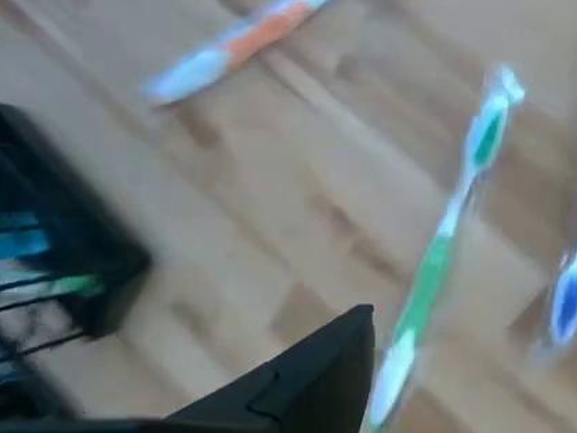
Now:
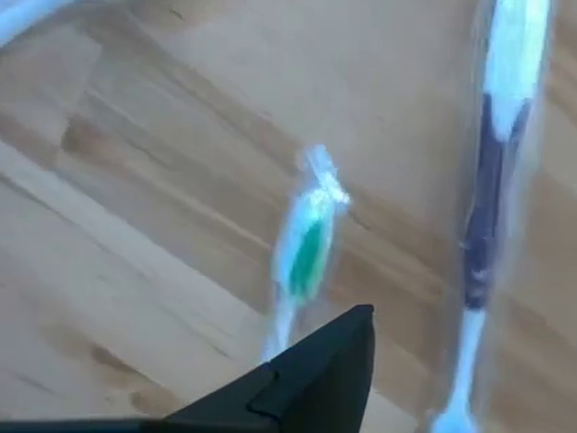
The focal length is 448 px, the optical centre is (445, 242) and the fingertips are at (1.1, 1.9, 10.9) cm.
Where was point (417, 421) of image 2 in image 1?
[547, 276]
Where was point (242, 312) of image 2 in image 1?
[434, 182]
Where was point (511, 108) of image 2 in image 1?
out of view
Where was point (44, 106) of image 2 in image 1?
[328, 49]
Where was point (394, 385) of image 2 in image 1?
[532, 246]
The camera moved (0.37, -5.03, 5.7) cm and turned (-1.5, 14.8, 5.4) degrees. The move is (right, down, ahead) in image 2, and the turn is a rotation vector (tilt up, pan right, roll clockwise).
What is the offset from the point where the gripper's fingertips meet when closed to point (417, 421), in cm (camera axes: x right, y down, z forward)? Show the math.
In image 1: (547, 276)
Lens distortion: small
With the camera's turn undone = (547, 276) rotated by (1.5, -14.8, -5.4) degrees = (432, 259)
Shift in y = 259 - 421 = -162 px
Pixels from centre = 259 - 242 = 17 px
Depth = (focal length * move down - pixels from centre * move ahead) / shift = (448 * (-5.03) - 17 * 5.7) / (-162) = (-2253.44 - 96.9) / (-162) = -2350.34 / (-162) = 14.5 cm
Right of the camera = (x - centre x) * depth / focal length = (417 - 445) * 14.5 / 448 = -0.9 cm
Down from the camera = (y - centre y) * depth / focal length = (421 - 242) * 14.5 / 448 = 5.8 cm
Offset = (right, down, depth) - fingertips = (-0.9, 5.8, 14.5) - (1.1, 1.9, 10.9) = (-2.0, 3.9, 3.6) cm
Between the fingers? no
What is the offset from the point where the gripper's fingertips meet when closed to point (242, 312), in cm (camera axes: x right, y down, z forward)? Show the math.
In image 1: (434, 182)
Lens distortion: small
With the camera's turn undone = (434, 182) rotated by (1.5, -14.8, -5.4) degrees = (308, 174)
Shift in y = 174 - 312 = -138 px
Pixels from centre = 174 - 242 = -68 px
Depth = (focal length * move down - pixels from centre * move ahead) / shift = (448 * (-5.03) - (-68) * 5.7) / (-138) = (-2253.44 - (-387.6)) / (-138) = -1865.84 / (-138) = 13.5 cm
Right of the camera = (x - centre x) * depth / focal length = (242 - 445) * 13.5 / 448 = -6.1 cm
Down from the camera = (y - centre y) * depth / focal length = (312 - 242) * 13.5 / 448 = 2.1 cm
Offset = (right, down, depth) - fingertips = (-6.1, 2.1, 13.5) - (1.1, 1.9, 10.9) = (-7.2, 0.2, 2.6) cm
Between the fingers? no
